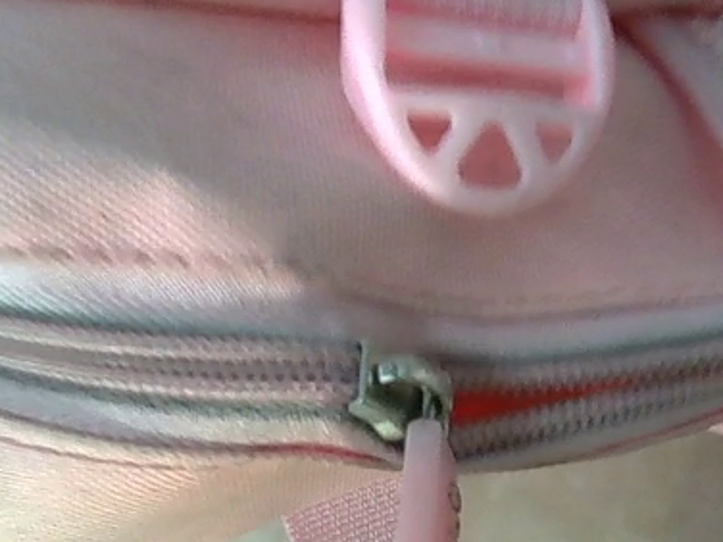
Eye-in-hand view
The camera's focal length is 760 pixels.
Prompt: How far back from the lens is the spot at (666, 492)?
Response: 21.6 centimeters

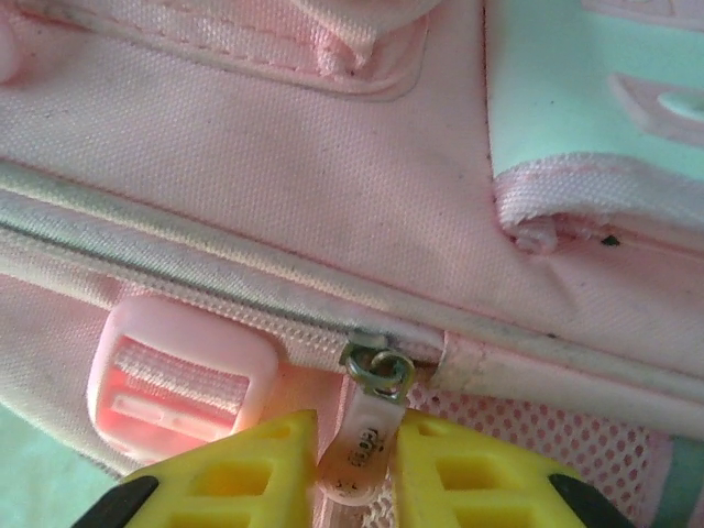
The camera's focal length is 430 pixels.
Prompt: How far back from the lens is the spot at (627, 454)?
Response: 9.5 centimeters

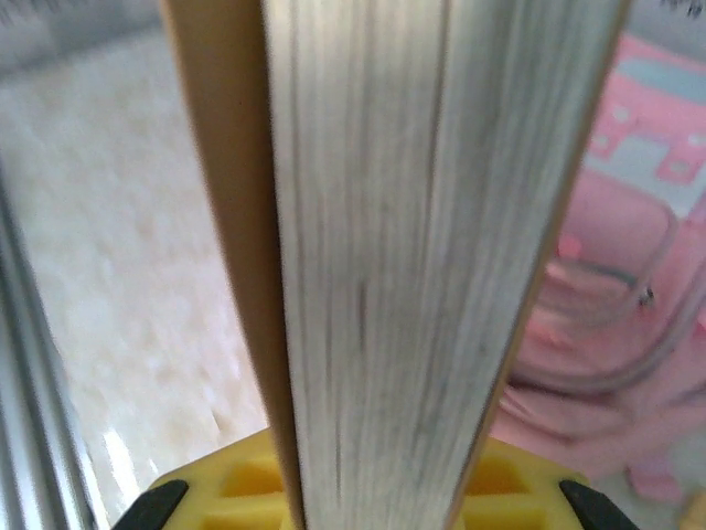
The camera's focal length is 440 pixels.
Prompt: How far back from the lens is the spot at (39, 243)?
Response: 39.1 centimeters

